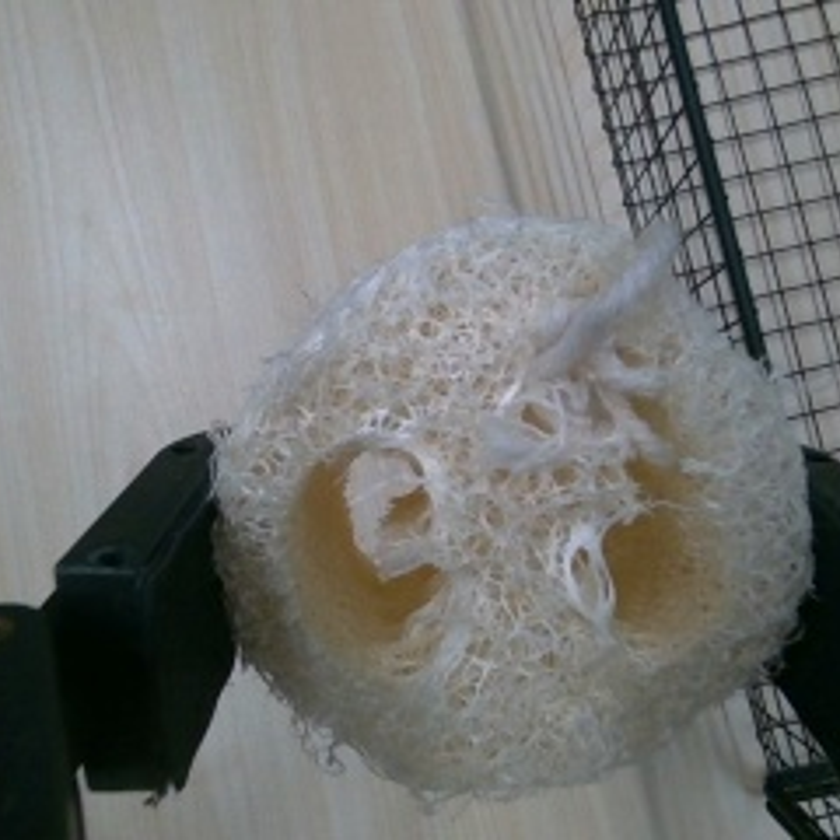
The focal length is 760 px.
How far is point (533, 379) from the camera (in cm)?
6.6
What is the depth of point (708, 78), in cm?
25.0
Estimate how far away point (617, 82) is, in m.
0.253
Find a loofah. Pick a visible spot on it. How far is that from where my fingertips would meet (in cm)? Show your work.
Where the fingertips would meet: pixel (472, 464), depth ≈ 11.2 cm
Loofah: pixel (512, 533), depth ≈ 6.7 cm
Forward = object depth - fingertip depth = 6.7 - 11.2 = -4.5 cm
Right of the fingertips ≈ 0.0 cm
Down from the fingertips ≈ 0.4 cm
Total distance = √(forward² + right² + down²) = √((-4.5)² + 0.0² + 0.4²) = 4.5 cm
